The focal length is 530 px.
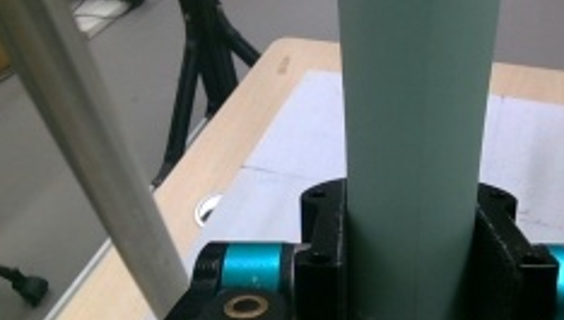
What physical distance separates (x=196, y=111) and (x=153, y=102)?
0.204 meters

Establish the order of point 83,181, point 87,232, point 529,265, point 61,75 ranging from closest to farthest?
point 529,265 < point 61,75 < point 83,181 < point 87,232

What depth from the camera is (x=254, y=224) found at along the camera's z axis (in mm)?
510

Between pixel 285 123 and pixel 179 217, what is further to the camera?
pixel 285 123

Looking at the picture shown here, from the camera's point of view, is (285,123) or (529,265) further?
(285,123)

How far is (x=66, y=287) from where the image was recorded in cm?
129.5

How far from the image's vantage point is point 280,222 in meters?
0.507

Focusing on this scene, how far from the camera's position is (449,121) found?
74 millimetres

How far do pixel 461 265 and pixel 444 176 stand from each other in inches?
0.69

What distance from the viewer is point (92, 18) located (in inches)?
87.47

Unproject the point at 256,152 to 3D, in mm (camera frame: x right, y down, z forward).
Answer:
(-26, -7, 586)

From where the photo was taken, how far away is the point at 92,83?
0.156m

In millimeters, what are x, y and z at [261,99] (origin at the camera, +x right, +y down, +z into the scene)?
(-24, -76, 688)

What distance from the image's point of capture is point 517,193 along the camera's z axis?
493 millimetres

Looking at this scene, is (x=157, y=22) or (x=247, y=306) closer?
(x=247, y=306)

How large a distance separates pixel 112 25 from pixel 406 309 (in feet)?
7.627

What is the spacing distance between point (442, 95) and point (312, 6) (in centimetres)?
218.0

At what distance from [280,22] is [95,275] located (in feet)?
5.588

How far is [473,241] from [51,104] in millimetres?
122

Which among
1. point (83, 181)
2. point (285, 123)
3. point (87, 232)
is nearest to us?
point (83, 181)

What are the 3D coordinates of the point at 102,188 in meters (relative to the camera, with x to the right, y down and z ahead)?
(-0.056, 0.010, 0.175)

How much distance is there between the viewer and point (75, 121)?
159 mm

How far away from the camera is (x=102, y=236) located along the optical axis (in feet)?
4.591
